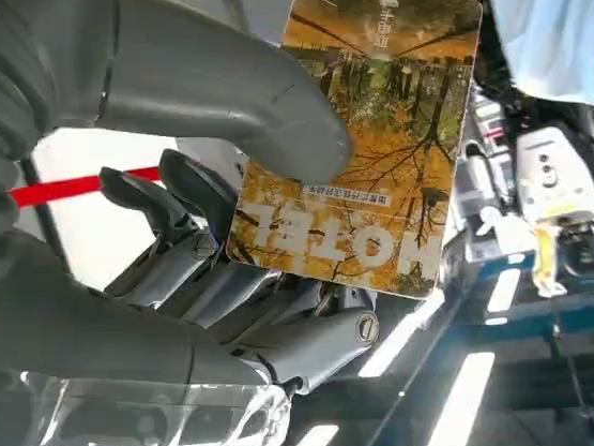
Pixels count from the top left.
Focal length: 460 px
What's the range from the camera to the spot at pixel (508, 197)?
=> I'd say 187.9 cm.
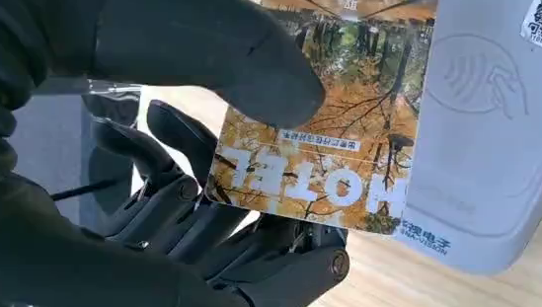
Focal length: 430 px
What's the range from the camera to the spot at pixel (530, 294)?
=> I'd say 16.4 cm.
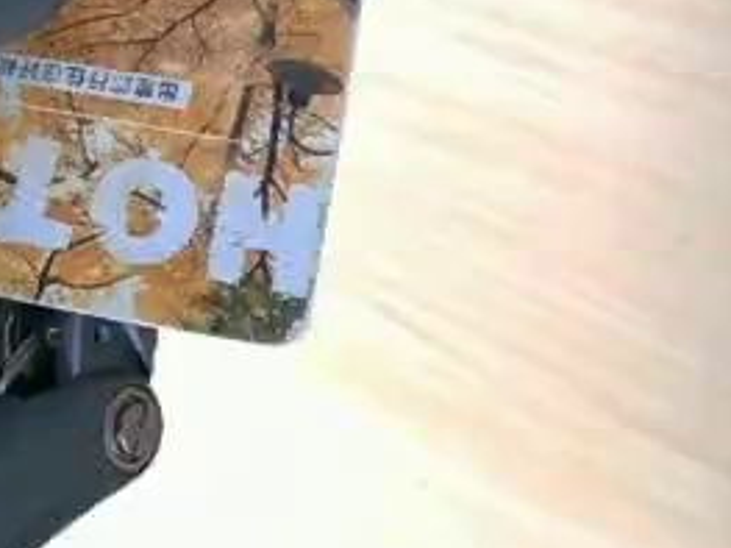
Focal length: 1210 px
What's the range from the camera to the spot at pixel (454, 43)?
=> I'd say 28.3 cm.
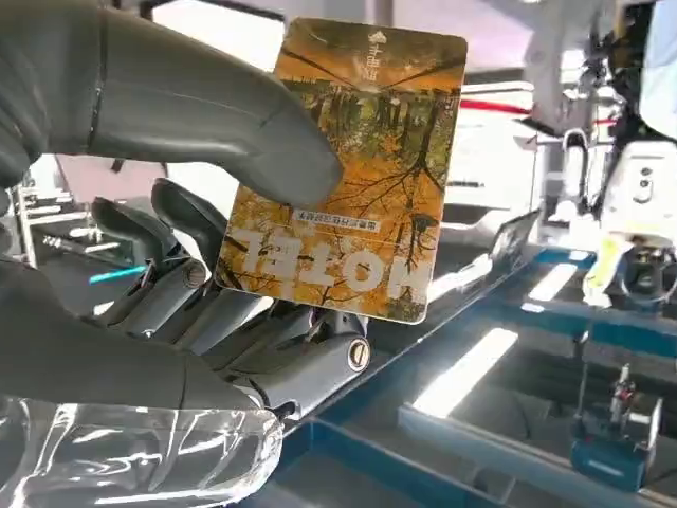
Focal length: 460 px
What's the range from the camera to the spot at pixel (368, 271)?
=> I'd say 11.8 cm.
